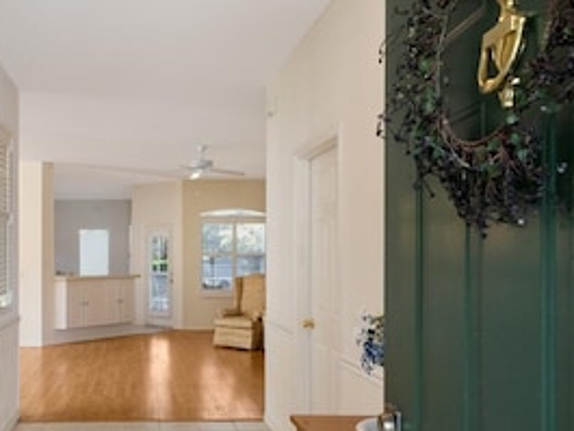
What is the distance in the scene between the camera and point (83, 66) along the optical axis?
402 cm

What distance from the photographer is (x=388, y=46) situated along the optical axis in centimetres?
128

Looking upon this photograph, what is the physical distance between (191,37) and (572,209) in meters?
3.21

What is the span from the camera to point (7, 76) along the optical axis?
4055mm

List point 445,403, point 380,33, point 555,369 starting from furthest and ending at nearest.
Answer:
point 380,33 > point 445,403 > point 555,369

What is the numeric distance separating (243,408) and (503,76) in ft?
15.6

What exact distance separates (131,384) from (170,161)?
3.30 m

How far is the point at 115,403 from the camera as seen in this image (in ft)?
16.3

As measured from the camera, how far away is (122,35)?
11.5ft

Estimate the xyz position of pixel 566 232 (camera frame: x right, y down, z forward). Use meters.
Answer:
(0.33, 0.03, 0.80)

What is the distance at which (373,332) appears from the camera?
2.33m

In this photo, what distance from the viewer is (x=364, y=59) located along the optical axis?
113 inches

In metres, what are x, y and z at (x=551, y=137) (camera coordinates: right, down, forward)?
(0.31, -0.09, 0.82)

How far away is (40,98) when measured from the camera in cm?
471

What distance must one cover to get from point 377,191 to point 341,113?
646mm

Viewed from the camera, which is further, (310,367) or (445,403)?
(310,367)

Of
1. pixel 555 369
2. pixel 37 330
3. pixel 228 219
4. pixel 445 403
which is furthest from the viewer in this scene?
pixel 228 219

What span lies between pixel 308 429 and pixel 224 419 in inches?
106

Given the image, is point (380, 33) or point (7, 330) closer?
point (380, 33)

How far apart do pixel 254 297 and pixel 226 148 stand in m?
2.68

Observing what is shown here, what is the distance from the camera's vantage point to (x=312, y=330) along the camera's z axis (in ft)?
12.3

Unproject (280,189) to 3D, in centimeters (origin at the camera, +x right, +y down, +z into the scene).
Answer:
(-9, -18, 438)
